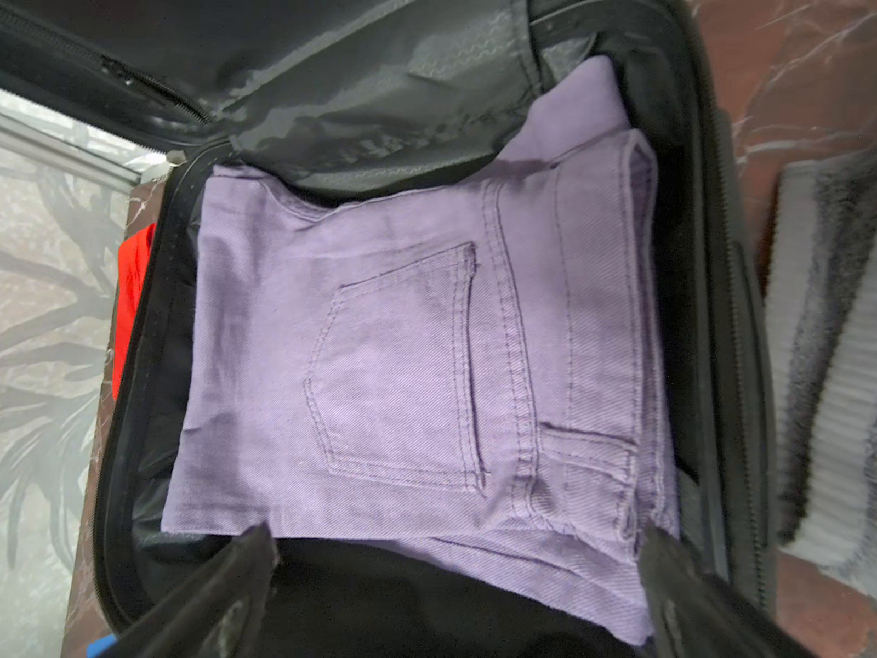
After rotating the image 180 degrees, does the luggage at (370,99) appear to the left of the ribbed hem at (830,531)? no
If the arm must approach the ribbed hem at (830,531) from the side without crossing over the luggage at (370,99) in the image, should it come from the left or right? right
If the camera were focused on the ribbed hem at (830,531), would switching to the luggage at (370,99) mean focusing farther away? yes
